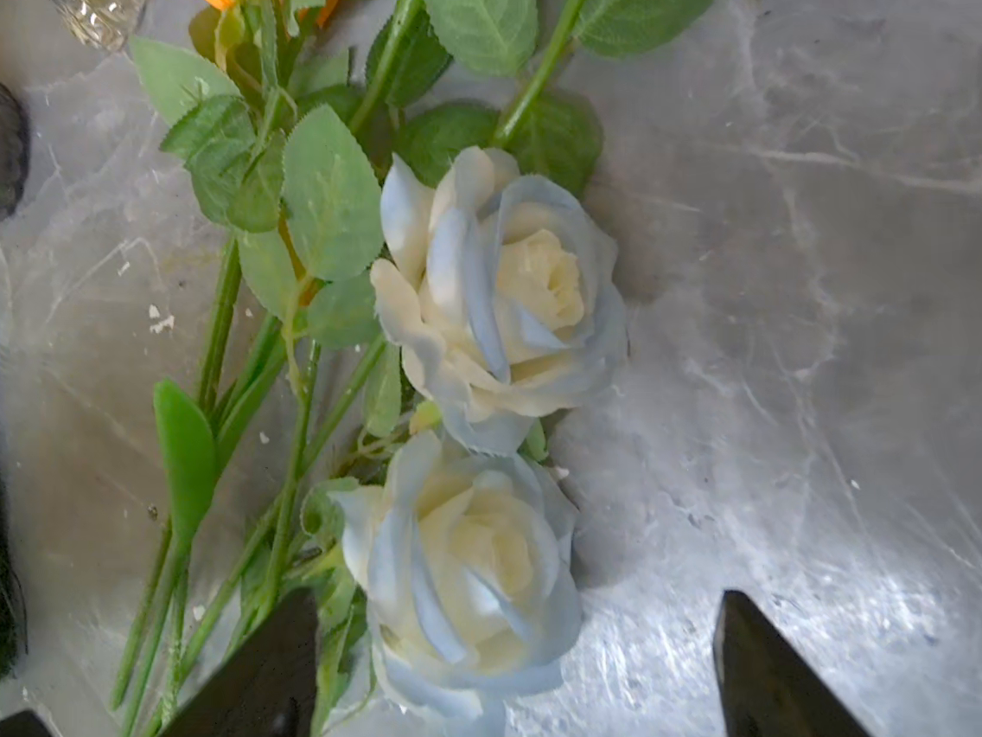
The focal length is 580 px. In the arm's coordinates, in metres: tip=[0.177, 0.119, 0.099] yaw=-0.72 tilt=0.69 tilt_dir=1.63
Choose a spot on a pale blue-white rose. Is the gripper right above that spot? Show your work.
Pale blue-white rose: pixel (468, 575)
Where the gripper would land: (671, 464)
Error right in the image: about -0.037 m
Error up in the image: about -0.019 m
Image right, in the arm's axes = (cos(yaw), sin(yaw)) = (cos(-0.72), sin(-0.72)) = (0.752, -0.659)
Image up, in the arm's axes = (-sin(yaw), cos(yaw)) = (0.659, 0.752)
Move = error right * image right + error up * image up = -0.037 * (0.752, -0.659) + (-0.019) * (0.659, 0.752) = (-0.040, 0.010) m
Target = tip + move = (0.177, 0.119) + (-0.040, 0.010) = (0.137, 0.129) m
Distance to move = sqrt((-0.040)^2 + 0.010^2) = 0.041 m
Lined up (within 0.02 m)? 0.041 >= 0.02, so no
